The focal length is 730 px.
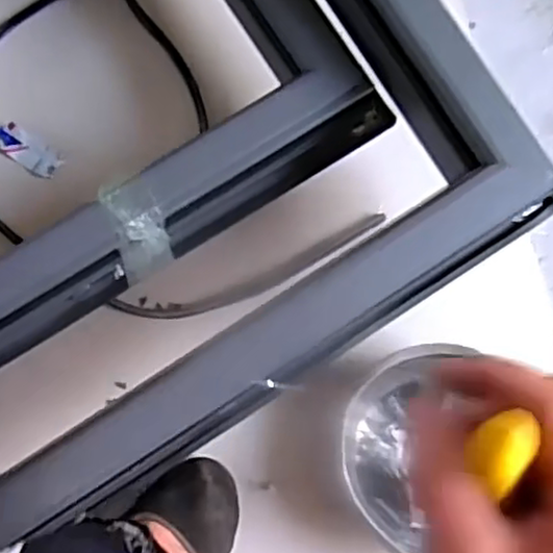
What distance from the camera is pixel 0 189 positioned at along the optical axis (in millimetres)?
660

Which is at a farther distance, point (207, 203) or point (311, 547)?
point (311, 547)

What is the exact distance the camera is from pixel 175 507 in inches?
23.76

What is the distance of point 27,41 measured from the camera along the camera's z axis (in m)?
0.67

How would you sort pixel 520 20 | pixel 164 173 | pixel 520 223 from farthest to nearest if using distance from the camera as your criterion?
pixel 520 20 → pixel 520 223 → pixel 164 173

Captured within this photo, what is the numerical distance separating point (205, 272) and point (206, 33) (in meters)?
0.23

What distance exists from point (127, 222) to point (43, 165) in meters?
0.18

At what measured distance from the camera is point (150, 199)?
0.54 m

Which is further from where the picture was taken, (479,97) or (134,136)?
(134,136)

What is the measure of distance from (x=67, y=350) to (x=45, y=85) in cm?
25.2

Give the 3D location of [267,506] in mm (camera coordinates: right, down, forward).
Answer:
(-11, 208, 659)

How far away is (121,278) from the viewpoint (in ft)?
1.94

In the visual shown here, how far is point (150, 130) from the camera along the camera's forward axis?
67.5cm

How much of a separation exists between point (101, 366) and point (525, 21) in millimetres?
531

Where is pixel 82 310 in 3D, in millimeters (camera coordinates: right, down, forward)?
(-164, 29, 594)

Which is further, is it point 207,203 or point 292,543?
point 292,543

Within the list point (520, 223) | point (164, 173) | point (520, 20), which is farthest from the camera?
point (520, 20)

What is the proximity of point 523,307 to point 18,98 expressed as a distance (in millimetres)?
519

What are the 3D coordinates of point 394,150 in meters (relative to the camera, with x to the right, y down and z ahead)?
(0.100, -0.112, 0.675)

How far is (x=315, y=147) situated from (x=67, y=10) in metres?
0.27

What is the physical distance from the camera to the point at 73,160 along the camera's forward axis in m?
0.68

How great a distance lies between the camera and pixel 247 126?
567 mm

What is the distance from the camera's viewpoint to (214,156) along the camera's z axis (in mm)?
561
